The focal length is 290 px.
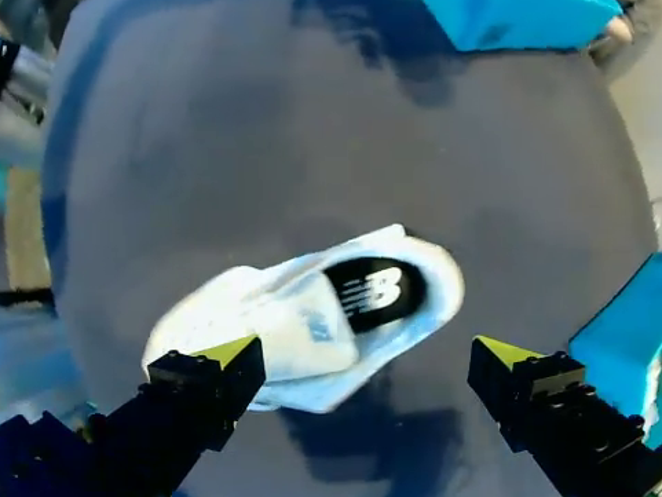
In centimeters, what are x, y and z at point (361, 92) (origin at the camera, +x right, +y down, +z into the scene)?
(2.9, -16.7, 27.9)

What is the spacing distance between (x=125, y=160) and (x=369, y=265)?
31.1 centimetres

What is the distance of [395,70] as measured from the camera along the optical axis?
0.28m

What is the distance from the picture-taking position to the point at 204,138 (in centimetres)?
27.8

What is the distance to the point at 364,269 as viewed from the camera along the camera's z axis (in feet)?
0.75

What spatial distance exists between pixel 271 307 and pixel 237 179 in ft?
0.50

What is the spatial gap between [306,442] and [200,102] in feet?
1.30

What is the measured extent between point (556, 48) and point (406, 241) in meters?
0.46

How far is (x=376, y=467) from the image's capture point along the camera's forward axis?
270mm

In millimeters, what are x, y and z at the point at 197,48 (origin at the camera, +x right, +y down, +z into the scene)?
(-184, -252, 282)

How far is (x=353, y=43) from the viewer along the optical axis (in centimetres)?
28.1

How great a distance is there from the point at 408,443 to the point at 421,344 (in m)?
0.13

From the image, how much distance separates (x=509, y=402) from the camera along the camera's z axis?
0.07m

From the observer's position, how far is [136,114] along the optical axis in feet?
0.92

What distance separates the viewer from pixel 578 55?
0.28m

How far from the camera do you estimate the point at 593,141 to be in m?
0.28

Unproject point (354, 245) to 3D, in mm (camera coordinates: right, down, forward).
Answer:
(15, -2, 191)

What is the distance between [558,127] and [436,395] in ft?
1.25
